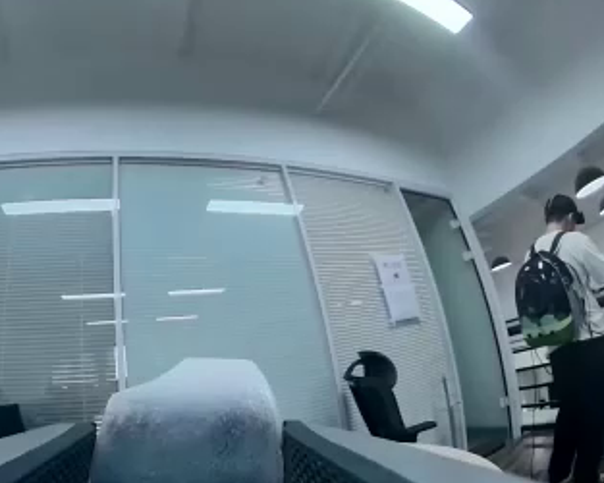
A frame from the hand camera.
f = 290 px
What's the distance to pixel (311, 207) from the camera position, in meters? Answer: 2.0 m
What is the distance between the block seen at (188, 456) and pixel (340, 207), measured point to point, in meters? Answer: 2.1 m
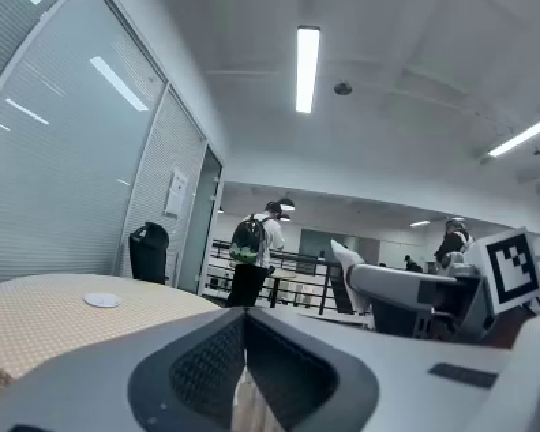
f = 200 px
What's the distance to pixel (374, 210) from the camera position, in meters? Answer: 6.0 m
What is the distance between pixel (323, 177) and the plate seen at (101, 301), measured point to point, in meters? Answer: 3.4 m
